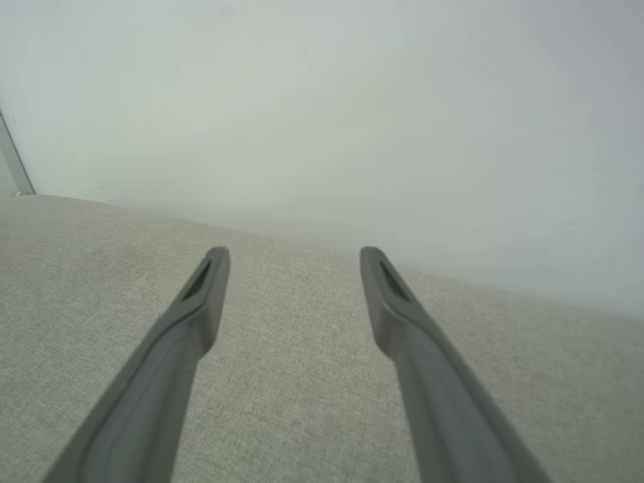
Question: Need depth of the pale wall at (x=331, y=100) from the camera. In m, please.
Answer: 0.454 metres

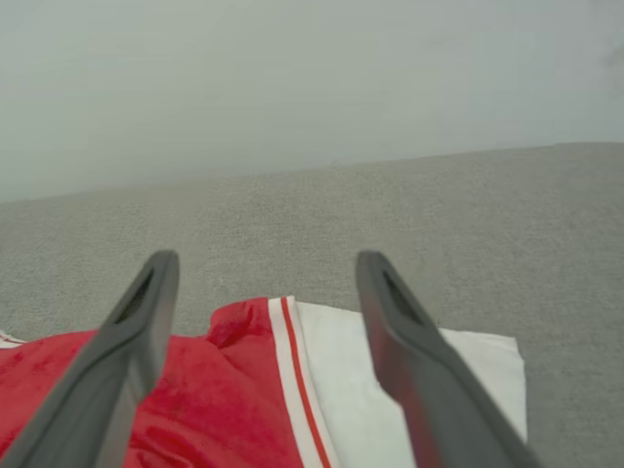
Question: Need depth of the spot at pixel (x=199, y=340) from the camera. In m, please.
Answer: 0.241 metres

